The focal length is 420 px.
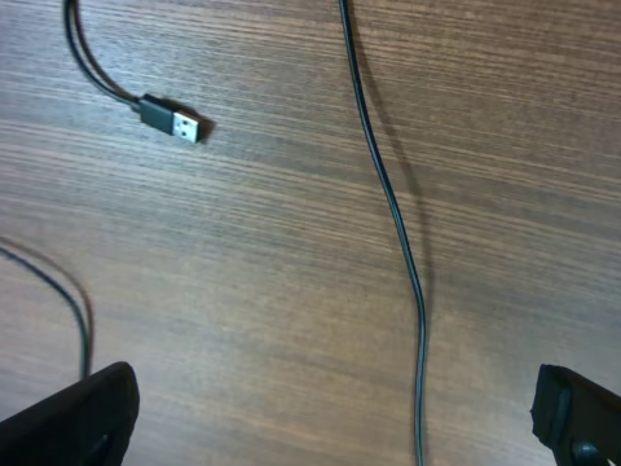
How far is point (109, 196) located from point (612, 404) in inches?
9.06

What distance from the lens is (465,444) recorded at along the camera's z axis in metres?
0.214

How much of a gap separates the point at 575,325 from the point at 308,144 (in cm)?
15.2

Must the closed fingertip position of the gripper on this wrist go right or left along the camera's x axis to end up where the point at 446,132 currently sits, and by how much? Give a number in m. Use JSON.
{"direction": "right", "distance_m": 0.054}

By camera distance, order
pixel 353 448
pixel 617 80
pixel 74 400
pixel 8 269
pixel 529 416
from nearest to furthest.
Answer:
pixel 74 400, pixel 617 80, pixel 529 416, pixel 353 448, pixel 8 269

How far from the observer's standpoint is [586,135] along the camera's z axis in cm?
17.0

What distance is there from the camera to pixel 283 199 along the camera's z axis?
0.207 metres

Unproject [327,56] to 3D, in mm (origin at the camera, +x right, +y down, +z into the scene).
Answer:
(8, -79, 188)

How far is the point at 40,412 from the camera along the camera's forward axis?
0.234 feet

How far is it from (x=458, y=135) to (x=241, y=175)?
0.343ft

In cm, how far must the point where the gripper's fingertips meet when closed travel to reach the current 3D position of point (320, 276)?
11.8

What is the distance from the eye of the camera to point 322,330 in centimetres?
21.8

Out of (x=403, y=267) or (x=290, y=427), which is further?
(x=290, y=427)

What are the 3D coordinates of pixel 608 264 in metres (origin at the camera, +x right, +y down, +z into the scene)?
(0.135, 0.014, 0.179)

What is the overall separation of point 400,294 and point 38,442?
0.530 feet

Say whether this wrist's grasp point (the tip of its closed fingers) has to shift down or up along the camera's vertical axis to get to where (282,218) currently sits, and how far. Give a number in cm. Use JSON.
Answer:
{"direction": "up", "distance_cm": 4.2}

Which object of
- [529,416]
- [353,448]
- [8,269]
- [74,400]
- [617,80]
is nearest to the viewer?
[74,400]

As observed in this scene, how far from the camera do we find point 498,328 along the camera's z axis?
0.645ft

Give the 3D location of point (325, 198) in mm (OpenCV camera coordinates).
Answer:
(8, -16, 202)

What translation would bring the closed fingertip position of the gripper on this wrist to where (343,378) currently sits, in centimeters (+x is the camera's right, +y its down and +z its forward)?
(1.1, 4.2, 12.6)

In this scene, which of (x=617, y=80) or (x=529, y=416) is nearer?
(x=617, y=80)

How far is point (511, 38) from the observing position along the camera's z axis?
0.169 meters

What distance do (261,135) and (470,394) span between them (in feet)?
0.543

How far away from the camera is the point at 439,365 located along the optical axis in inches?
8.17

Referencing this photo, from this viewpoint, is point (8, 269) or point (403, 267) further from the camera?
point (8, 269)

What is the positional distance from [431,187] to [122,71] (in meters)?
0.160

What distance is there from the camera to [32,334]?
0.856ft
